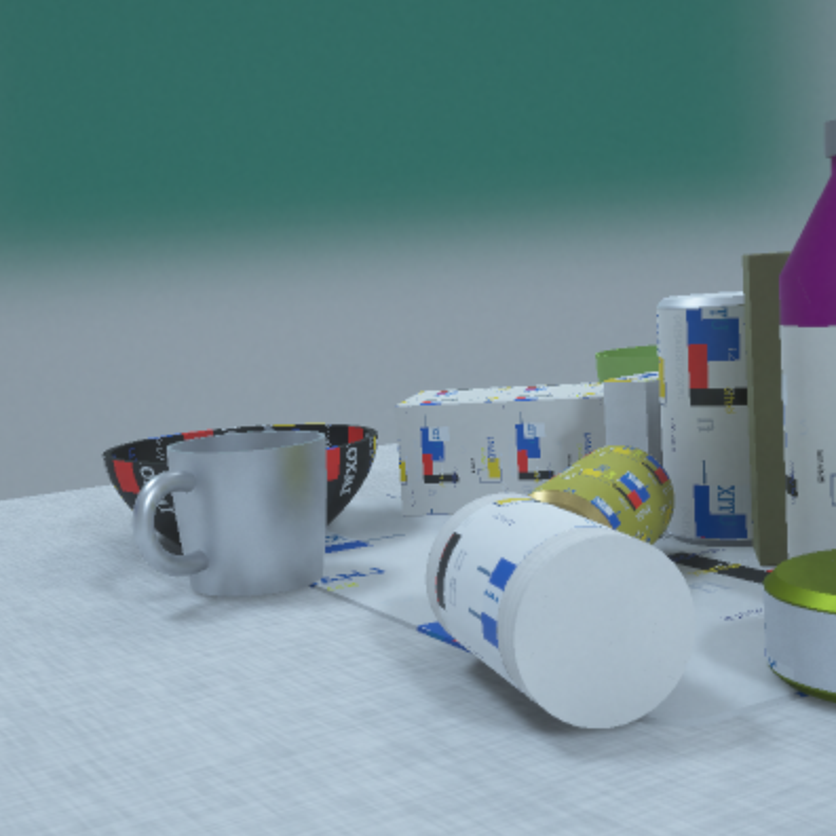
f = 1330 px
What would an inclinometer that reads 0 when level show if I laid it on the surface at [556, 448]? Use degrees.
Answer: 90
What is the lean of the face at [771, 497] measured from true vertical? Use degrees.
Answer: 0
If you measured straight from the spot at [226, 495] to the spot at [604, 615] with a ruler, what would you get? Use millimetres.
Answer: 243
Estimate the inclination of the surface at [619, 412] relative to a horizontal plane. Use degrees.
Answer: 90
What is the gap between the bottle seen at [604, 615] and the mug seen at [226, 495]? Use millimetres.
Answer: 105
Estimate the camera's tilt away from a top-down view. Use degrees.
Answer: 84
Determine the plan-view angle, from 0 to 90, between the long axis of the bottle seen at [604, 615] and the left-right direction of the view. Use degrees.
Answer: 73
